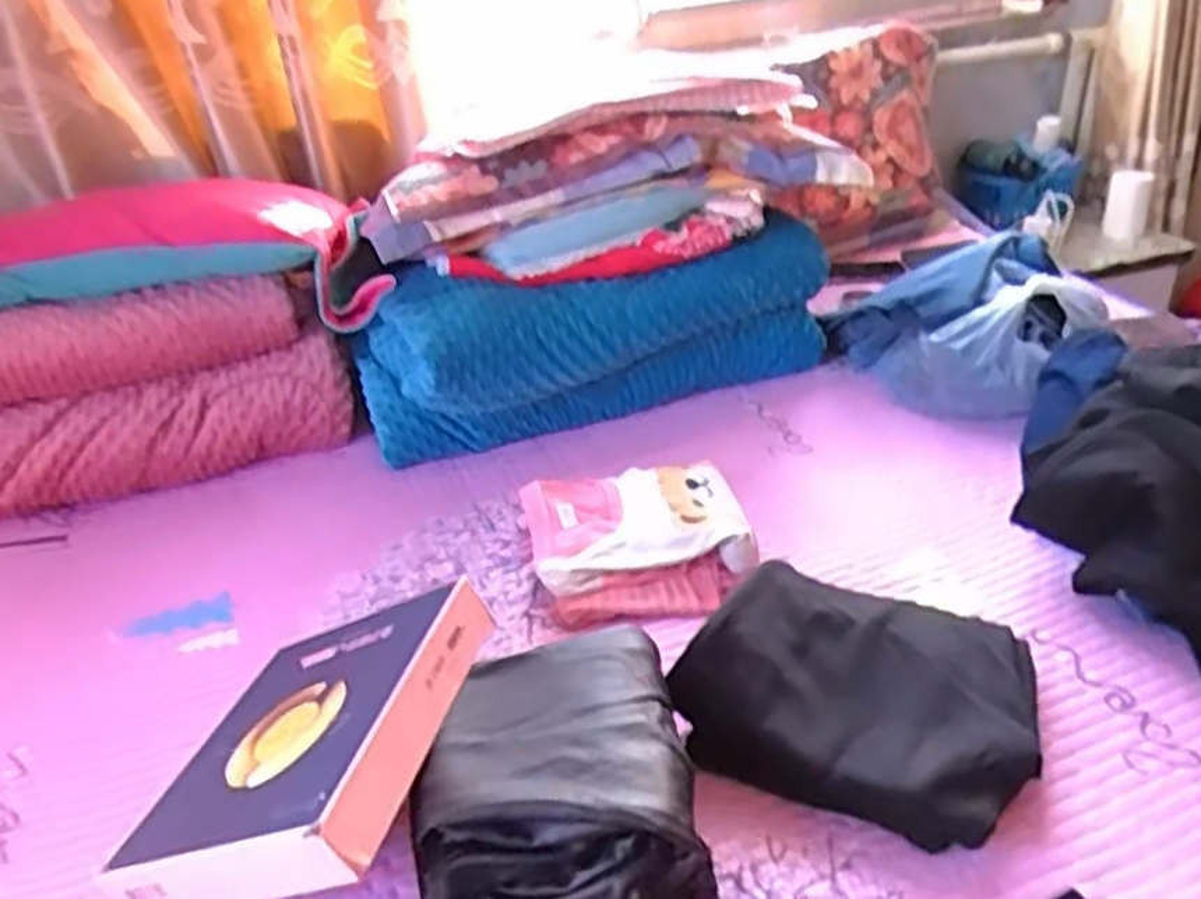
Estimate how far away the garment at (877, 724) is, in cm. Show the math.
Endpoints: (687, 645), (1040, 772)
Physical size ≈ 31.6 cm
Size in pixels = √((1040 − 687)² + (772 − 645)²) = 375 px
Focal length ≈ 950 px
Distance = focal length × physical size ÷ size in pixels = 950 × 31.6 ÷ 375 = 80.1 cm
